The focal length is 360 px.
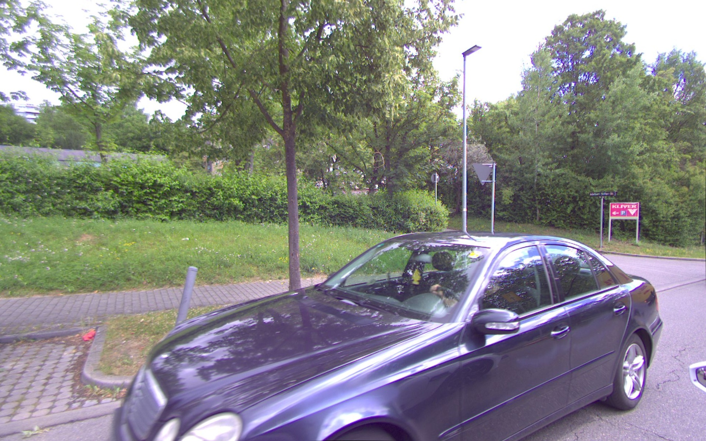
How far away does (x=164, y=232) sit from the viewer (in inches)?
332

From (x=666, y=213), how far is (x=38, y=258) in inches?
990

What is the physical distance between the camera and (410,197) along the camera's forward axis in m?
15.5

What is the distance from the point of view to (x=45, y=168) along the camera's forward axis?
27.7ft

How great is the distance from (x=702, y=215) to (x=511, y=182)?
34.3 feet

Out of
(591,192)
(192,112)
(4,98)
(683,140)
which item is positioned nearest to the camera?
(192,112)

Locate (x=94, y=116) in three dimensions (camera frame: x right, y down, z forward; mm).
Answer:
(-7018, -2756, 9722)

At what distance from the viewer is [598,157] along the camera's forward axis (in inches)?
804

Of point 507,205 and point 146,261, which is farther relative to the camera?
point 507,205

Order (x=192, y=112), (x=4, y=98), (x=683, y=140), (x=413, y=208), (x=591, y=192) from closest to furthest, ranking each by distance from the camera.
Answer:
1. (x=192, y=112)
2. (x=4, y=98)
3. (x=413, y=208)
4. (x=591, y=192)
5. (x=683, y=140)

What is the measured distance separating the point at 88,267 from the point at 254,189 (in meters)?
5.23

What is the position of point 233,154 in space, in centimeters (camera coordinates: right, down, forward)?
(-175, -95, 520)

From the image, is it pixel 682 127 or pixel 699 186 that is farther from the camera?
pixel 682 127

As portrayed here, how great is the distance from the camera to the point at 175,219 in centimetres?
956

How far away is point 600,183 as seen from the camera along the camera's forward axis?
778 inches

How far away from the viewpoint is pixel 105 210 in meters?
9.05

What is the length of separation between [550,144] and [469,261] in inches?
827

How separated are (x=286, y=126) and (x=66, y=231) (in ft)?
19.3

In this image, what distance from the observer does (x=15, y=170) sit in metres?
8.07

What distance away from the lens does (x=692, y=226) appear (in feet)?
68.3

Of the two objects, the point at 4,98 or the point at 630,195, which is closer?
the point at 4,98

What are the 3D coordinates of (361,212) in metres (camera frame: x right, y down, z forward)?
(0.21, -0.37, 13.49)

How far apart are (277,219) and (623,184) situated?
18.7 m
